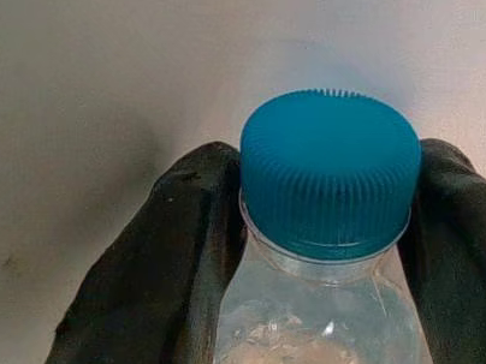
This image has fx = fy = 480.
- From the camera, how far is the blue cap @ x=331, y=171? Roughly is fine.
- 7 centimeters
- Looking at the picture, what's the actual width of the blue cap @ x=331, y=171? Roughly is fine.
- 3 centimeters
